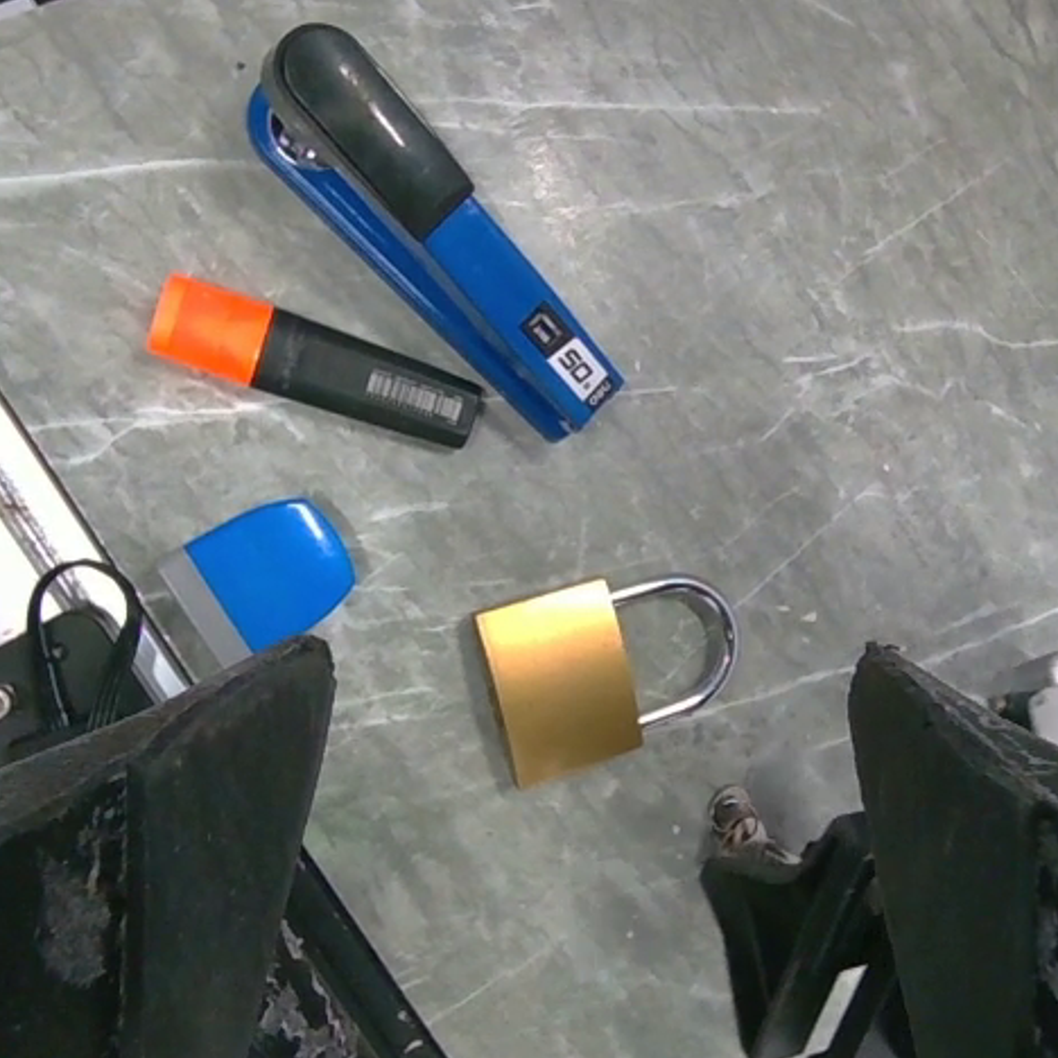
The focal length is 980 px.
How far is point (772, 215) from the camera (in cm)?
39.0
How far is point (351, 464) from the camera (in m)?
0.339
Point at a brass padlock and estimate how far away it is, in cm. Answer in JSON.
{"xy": [573, 722], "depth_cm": 35.5}
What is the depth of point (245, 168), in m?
0.321
